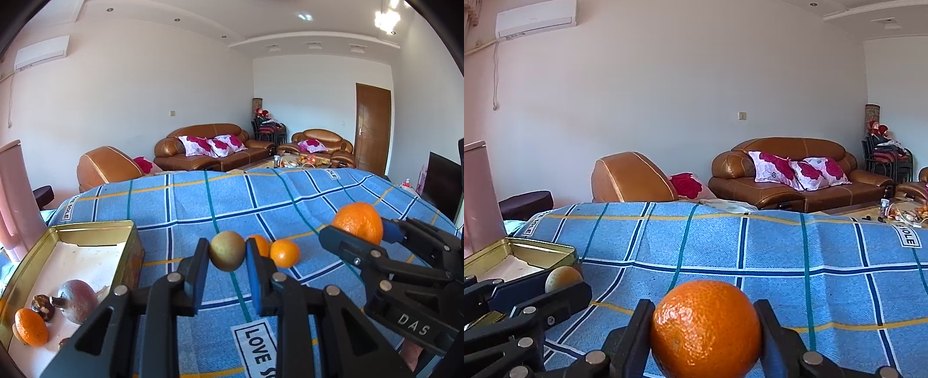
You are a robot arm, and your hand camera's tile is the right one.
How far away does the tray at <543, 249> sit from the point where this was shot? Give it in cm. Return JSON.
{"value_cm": 34.4}
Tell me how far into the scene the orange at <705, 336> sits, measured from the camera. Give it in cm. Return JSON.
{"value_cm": 7.9}
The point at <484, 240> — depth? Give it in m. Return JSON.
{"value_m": 0.379}
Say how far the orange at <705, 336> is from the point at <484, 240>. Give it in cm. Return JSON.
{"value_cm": 50.3}
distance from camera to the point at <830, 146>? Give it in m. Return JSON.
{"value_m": 3.098}
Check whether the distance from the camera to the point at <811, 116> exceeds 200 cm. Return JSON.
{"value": true}
